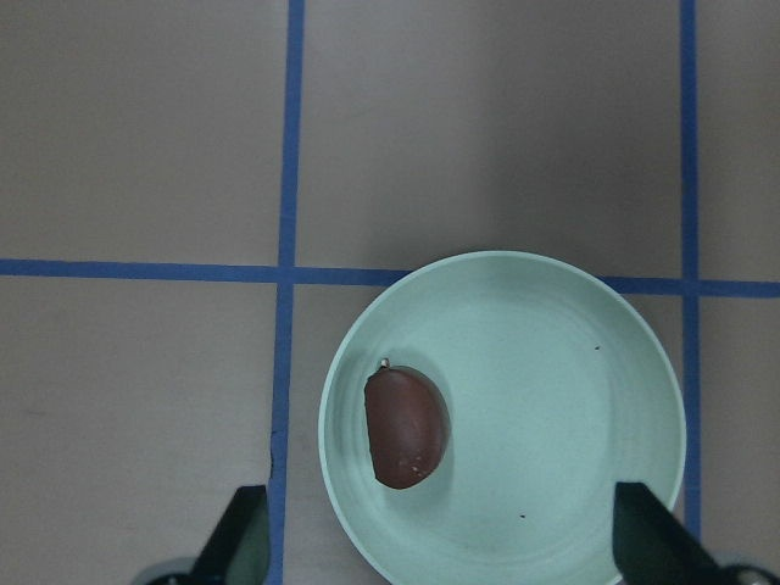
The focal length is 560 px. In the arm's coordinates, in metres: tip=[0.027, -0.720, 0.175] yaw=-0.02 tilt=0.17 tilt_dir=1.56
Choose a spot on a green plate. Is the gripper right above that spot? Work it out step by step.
Green plate: at (553, 377)
Where the gripper would land: (418, 422)
Gap right in the picture ≈ 0.081 m
Gap up in the picture ≈ 0.020 m
Picture right, in the arm's axes = (cos(yaw), sin(yaw)) = (cos(-0.02), sin(-0.02)) = (1.000, -0.020)
Picture up, in the arm's axes = (-sin(yaw), cos(yaw)) = (0.020, 1.000)
Move = gap right * picture right + gap up * picture up = 0.081 * (1.000, -0.020) + 0.020 * (0.020, 1.000) = (0.081, 0.018) m
Target = tip + move = (0.027, -0.720) + (0.081, 0.018) = (0.108, -0.702) m
Length of the move = sqrt(0.081^2 + 0.018^2) = 0.083 m
Lined up (within 0.02 m)? 0.083 >= 0.02, so no
